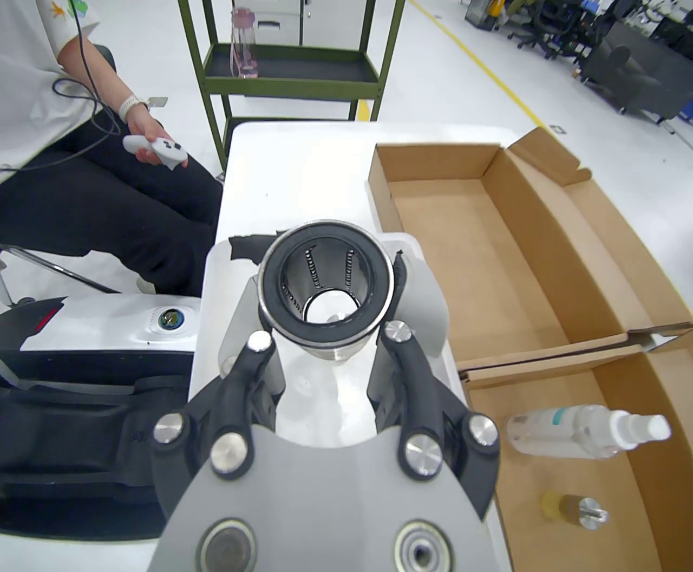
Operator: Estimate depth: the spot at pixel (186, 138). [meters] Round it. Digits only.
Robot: 1.38
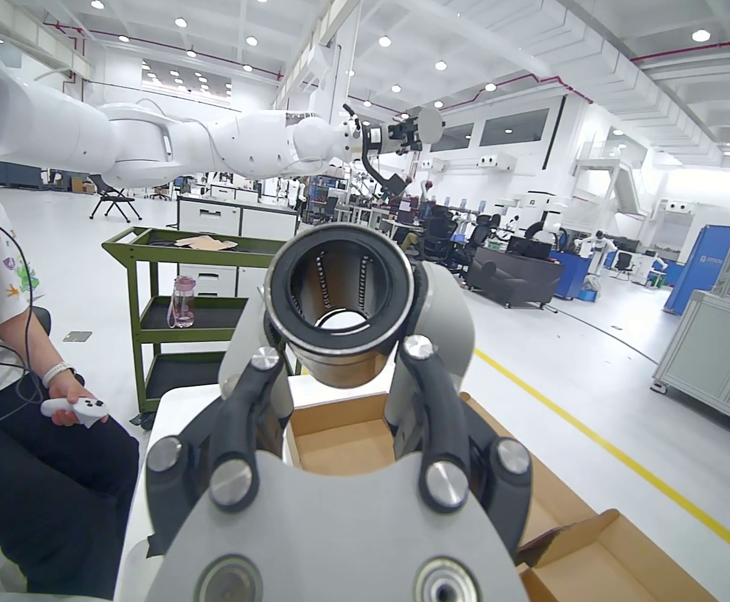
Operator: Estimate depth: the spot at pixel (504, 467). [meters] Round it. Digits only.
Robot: 0.07
